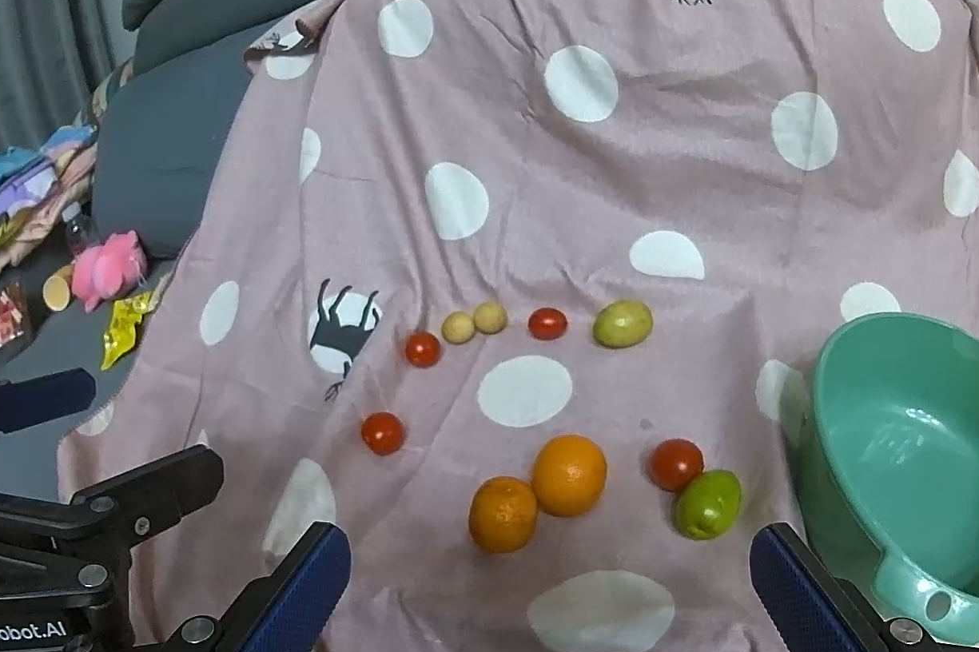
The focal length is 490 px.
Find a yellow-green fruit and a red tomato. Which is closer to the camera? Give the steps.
Yellow-green fruit: pixel (623, 323), depth ≈ 36.2 cm
Red tomato: pixel (675, 463), depth ≈ 27.3 cm
Comparison: 27.3 < 36.2
Answer: red tomato
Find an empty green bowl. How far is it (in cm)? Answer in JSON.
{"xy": [945, 541], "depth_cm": 22.9}
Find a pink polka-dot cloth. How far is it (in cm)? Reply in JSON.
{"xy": [634, 173], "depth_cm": 40.0}
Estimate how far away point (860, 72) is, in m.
0.30
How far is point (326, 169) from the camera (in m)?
0.39
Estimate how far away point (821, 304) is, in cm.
39.9
